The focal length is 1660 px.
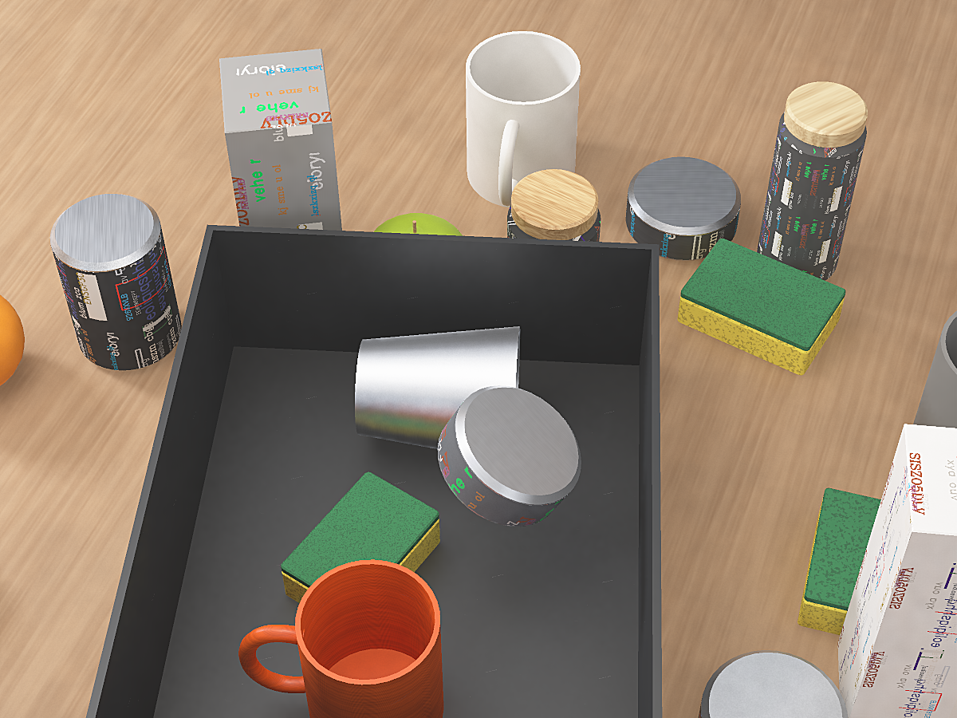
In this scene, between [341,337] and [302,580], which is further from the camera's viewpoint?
[341,337]

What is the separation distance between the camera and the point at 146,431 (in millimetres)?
1143

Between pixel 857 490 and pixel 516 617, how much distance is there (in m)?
0.25

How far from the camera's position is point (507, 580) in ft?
3.47

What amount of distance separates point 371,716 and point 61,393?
0.38 meters

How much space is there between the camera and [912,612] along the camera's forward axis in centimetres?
87.3

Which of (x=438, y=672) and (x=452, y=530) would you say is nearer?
(x=438, y=672)

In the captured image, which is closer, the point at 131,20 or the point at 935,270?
the point at 935,270

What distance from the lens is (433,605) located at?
36.72 inches

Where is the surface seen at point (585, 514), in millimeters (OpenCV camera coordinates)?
(71, 103, 1091)

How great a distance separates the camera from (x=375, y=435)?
1.09 m

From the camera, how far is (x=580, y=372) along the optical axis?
117.1 centimetres

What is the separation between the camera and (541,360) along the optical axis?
117.8 cm

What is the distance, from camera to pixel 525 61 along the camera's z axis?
1.28 meters

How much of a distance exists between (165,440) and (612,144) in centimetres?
50.1

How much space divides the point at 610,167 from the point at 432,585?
1.360 feet

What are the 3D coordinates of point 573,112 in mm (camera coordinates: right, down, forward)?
(71, -184, 1240)
